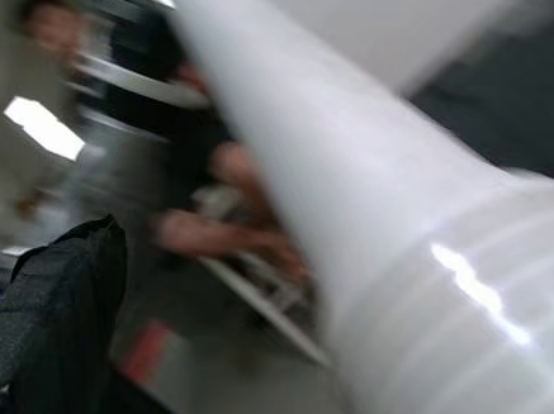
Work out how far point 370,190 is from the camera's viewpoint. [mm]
Close to 86 mm.

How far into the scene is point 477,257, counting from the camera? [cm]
It's about 7.1 cm away.

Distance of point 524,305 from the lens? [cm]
Depth: 6.5 cm.

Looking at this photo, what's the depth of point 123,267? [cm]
Looks like 10.2 cm.

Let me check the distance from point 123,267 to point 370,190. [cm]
About 5.2 cm apart.

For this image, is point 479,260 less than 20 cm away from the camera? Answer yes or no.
Yes.

